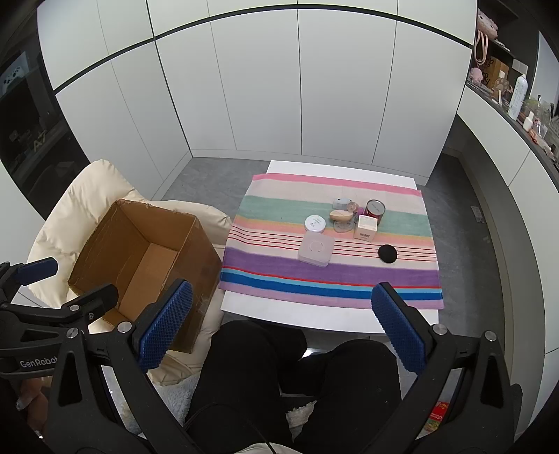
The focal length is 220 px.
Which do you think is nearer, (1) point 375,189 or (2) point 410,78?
(1) point 375,189

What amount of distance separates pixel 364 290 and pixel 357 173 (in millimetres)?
418

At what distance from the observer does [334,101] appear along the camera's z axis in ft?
3.335

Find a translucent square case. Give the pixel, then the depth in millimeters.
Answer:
(315, 249), 513 millimeters

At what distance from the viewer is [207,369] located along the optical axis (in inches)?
11.80

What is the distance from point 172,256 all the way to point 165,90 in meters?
1.199

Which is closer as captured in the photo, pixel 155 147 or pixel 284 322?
pixel 284 322

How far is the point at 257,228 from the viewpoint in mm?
595

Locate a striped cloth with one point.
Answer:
[273, 276]

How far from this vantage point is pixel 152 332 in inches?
2.67

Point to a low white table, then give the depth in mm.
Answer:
[314, 314], 445 mm

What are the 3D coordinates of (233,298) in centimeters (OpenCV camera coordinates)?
(-11.2, 18.4, 48.0)

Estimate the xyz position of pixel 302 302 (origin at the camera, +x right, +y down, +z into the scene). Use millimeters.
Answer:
(51, 187, 465)

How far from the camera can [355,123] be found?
42.84 inches

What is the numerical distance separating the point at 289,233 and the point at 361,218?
19.6cm

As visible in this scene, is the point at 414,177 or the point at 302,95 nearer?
the point at 302,95

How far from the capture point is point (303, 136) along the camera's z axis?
1.255m

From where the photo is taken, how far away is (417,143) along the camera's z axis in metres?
1.048

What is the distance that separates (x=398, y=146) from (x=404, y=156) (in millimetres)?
86

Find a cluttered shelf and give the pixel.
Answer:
(517,94)

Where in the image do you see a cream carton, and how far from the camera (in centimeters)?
(366, 228), 51.2 centimeters

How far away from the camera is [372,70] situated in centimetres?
80.6

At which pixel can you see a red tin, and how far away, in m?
(375, 210), 0.533 m
